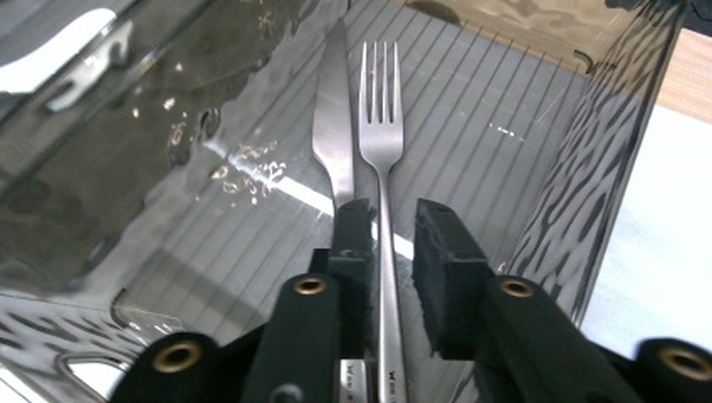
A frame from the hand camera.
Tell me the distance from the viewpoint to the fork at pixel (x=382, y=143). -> 19.1 centimeters
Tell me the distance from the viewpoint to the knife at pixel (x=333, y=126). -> 19.5 centimeters
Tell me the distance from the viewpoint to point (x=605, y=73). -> 18.4 centimeters
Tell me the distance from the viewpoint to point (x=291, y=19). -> 19.2 centimeters
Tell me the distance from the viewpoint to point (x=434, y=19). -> 22.8 centimeters
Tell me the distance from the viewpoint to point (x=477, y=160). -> 19.1 centimeters
